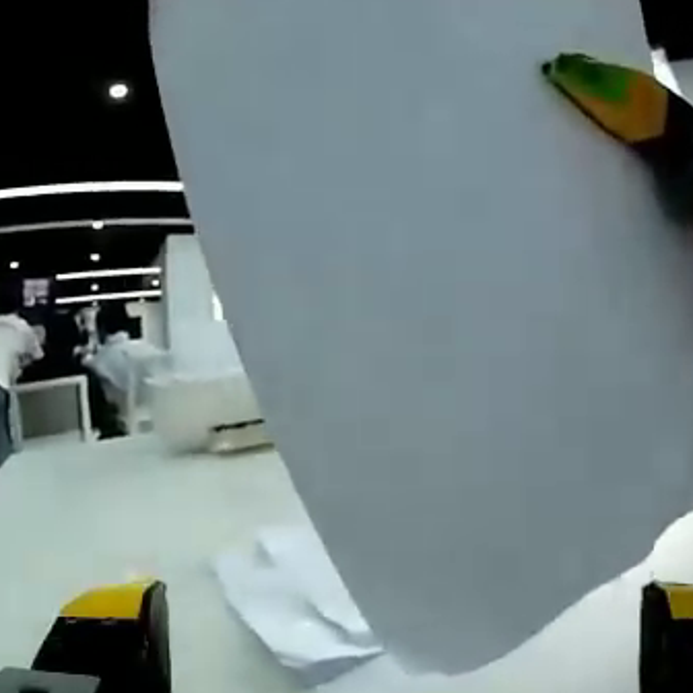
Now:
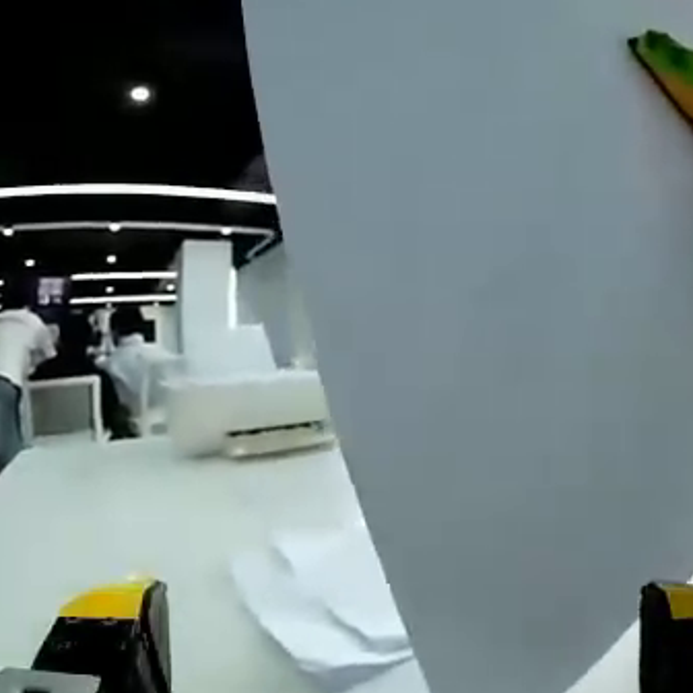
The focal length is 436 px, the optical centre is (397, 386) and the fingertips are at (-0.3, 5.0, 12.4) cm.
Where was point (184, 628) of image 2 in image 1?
[181, 626]
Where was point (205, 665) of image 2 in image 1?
[193, 660]
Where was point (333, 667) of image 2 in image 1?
[313, 661]
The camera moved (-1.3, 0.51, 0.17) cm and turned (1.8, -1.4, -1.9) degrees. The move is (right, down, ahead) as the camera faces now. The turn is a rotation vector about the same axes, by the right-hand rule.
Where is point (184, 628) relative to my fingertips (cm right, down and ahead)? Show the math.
In image 1: (181, 626)
Lens distortion: too large to triangulate
Depth ≈ 25.9 cm
Right of the camera ≈ -15.8 cm
Down from the camera ≈ 18.0 cm
From the fingertips = (right, down, depth) - fingertips = (-15.8, 18.0, 25.9) - (-0.3, 5.0, 12.4) = (-15.5, 13.0, 13.5) cm
If I closed now, would that point be between the fingertips? no
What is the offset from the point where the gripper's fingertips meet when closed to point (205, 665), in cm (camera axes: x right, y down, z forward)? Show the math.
In image 1: (193, 660)
Lens distortion: too large to triangulate
Depth ≈ 22.2 cm
Right of the camera ≈ -12.6 cm
Down from the camera ≈ 18.3 cm
From the fingertips = (right, down, depth) - fingertips = (-12.6, 18.3, 22.2) - (-0.3, 5.0, 12.4) = (-12.3, 13.3, 9.8) cm
If I closed now, would that point be between the fingertips? no
